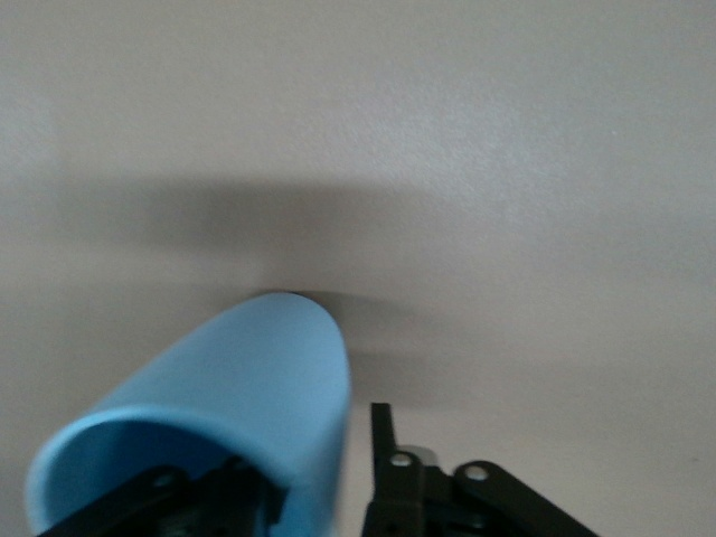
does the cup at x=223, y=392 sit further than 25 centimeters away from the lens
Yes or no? no
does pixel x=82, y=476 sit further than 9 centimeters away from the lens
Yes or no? yes
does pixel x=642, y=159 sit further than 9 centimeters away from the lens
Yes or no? yes
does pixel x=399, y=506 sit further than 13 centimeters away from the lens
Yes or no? no
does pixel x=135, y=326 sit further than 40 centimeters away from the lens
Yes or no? no
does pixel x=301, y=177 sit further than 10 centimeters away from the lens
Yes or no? yes
